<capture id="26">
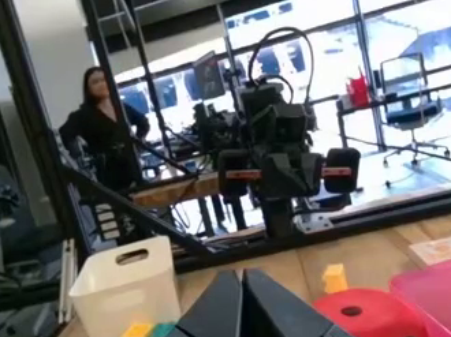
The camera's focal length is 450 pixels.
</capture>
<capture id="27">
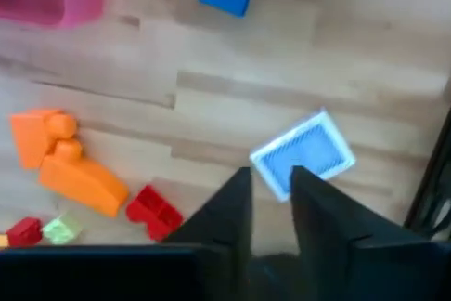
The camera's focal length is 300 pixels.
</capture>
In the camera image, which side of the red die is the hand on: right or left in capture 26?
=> Left.
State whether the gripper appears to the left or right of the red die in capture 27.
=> Right.
